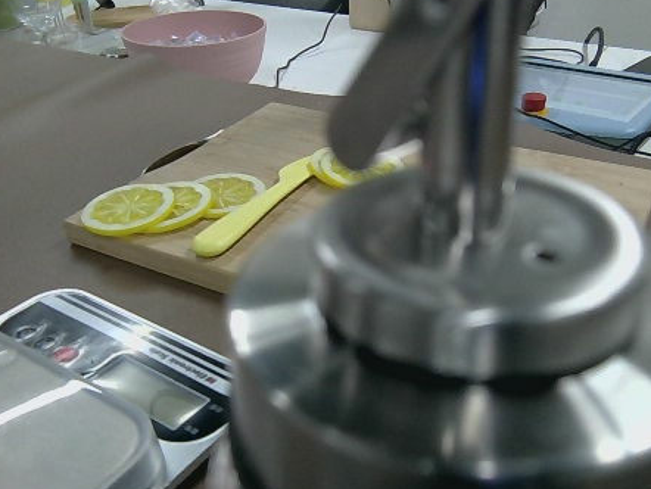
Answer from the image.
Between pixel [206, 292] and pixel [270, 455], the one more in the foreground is pixel [270, 455].
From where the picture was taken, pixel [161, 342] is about 32.5 cm away.
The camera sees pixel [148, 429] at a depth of 25.9 cm.
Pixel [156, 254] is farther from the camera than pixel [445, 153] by 27.2 cm.
